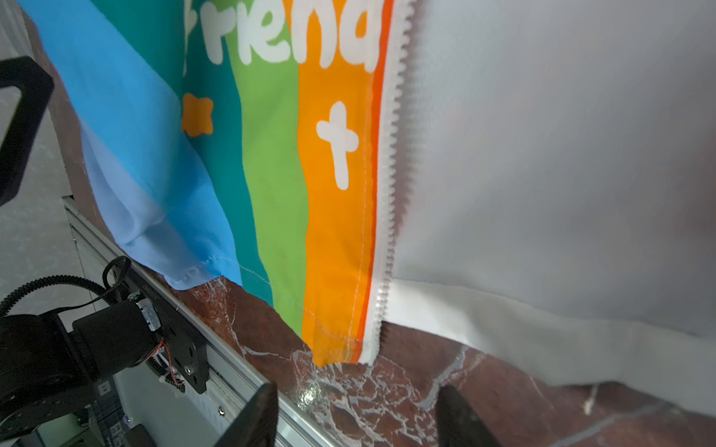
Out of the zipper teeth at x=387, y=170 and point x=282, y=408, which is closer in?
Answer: the zipper teeth at x=387, y=170
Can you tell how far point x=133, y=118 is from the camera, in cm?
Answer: Estimated at 11.7 centimetres.
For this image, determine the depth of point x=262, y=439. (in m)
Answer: The camera is 0.077 metres from point x=262, y=439.
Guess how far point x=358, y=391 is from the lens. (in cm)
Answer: Estimated at 16.6 centimetres.
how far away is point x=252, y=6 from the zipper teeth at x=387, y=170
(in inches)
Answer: About 3.1 inches.
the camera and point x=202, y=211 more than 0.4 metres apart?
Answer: no
